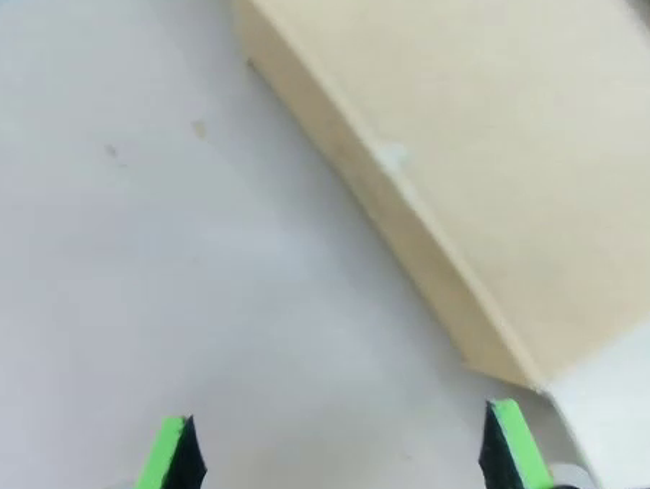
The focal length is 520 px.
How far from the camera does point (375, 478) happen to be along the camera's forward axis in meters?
0.310

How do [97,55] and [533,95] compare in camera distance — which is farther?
[97,55]

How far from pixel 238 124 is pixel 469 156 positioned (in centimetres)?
16.6

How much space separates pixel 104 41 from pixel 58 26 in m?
0.043

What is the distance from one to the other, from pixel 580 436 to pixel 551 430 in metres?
0.103

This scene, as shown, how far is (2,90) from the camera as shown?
316 millimetres

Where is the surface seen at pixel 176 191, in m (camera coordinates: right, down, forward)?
(-0.092, -0.034, 0.316)

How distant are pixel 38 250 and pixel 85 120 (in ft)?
0.301

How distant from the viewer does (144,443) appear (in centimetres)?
30.0

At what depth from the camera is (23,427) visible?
29.4 centimetres

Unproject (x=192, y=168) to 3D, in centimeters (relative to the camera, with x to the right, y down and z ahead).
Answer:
(-8.3, -4.8, 31.8)

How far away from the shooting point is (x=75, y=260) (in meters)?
0.308

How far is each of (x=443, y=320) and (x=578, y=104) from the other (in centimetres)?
16.1

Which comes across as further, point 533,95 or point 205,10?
point 205,10

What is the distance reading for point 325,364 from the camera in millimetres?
314

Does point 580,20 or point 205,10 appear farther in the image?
point 205,10

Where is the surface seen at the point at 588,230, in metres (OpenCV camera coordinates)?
(0.109, -0.007, 0.198)

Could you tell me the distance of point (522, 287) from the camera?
0.212 meters

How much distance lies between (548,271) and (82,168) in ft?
0.919

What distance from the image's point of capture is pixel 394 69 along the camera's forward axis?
209 millimetres

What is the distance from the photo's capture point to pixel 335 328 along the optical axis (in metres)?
0.316
